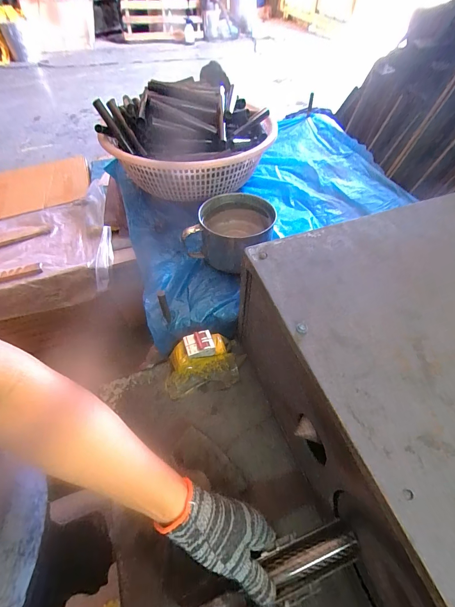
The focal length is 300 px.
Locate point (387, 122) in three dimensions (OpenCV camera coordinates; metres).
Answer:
(0.599, -0.679, 1.109)

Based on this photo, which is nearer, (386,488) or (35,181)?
(386,488)

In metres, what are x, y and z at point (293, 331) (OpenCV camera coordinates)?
(0.069, 0.028, 0.307)

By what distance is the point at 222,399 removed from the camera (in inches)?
19.23

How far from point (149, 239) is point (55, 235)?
2.669 feet

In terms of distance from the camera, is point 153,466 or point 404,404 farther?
point 153,466

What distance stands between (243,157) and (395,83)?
2.717 ft

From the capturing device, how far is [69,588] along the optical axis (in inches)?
27.45

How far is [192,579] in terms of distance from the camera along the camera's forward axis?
362 millimetres

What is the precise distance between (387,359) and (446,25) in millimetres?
1131

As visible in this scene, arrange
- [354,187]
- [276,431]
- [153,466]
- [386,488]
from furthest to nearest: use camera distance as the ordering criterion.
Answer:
[354,187], [276,431], [153,466], [386,488]

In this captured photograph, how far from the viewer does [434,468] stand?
0.23m

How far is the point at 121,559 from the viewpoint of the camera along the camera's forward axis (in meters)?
0.36

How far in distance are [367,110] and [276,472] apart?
1298 millimetres

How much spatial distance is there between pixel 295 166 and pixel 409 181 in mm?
624

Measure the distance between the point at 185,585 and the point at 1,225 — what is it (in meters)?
1.39

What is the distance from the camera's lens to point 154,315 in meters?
0.49

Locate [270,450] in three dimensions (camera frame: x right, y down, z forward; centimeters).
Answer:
(6.5, 21.9, 44.3)

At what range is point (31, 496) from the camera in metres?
0.32

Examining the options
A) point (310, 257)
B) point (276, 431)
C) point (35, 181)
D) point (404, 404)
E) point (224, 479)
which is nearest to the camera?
point (404, 404)

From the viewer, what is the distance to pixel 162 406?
1.589 ft

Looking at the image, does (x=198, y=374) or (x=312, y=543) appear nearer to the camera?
(x=312, y=543)

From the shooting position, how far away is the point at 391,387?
0.880 ft
